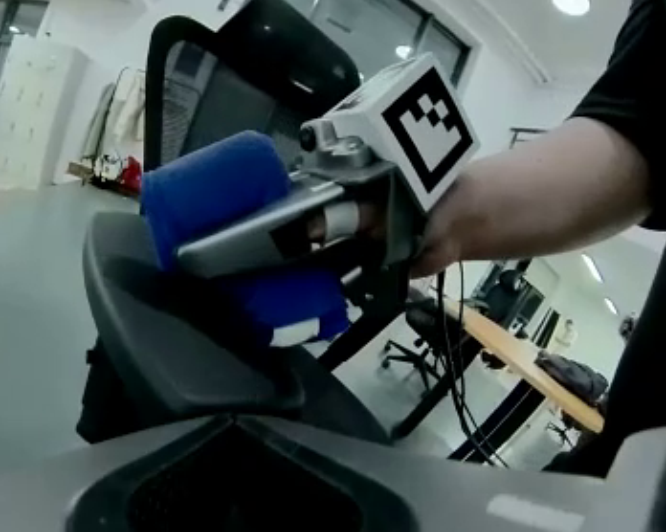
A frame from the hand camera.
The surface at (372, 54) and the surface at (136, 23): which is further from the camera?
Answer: The surface at (372, 54).
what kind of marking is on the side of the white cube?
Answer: a black and white square marker
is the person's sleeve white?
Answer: no, the sleeve is black.
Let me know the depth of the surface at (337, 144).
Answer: 18.7 cm.
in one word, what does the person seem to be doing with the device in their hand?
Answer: gripping
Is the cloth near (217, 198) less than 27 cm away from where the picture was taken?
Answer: Yep.
